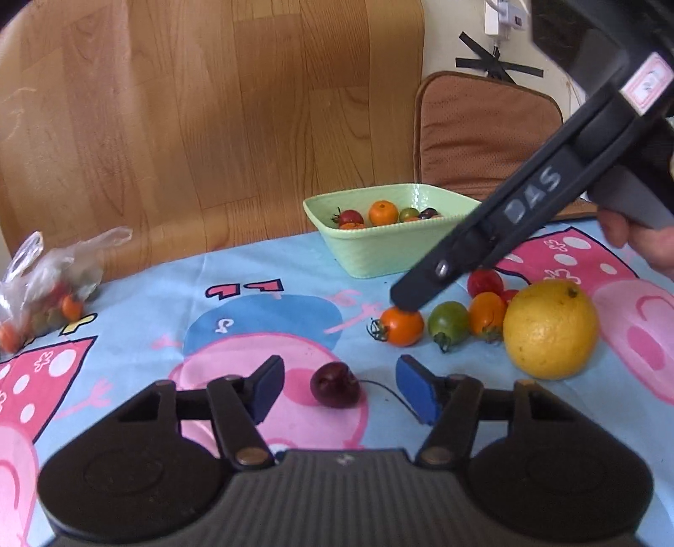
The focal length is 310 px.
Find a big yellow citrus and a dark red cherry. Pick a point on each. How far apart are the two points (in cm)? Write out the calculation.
Big yellow citrus: at (550, 330), depth ≈ 14.7 cm
Dark red cherry: at (334, 384), depth ≈ 16.5 cm
Difference across the image ≈ 12.4 cm
Depth difference = 16.5 − 14.7 = 1.8 cm
Total distance = √(difference across the image² + depth difference²) = √(12.4² + 1.8²) = 12.5 cm
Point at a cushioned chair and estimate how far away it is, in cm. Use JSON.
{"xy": [484, 139], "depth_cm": 46.0}
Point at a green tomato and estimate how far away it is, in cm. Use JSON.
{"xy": [448, 321], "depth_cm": 19.7}
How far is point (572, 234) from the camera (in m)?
0.346
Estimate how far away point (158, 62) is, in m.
0.280
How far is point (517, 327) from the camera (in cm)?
16.5
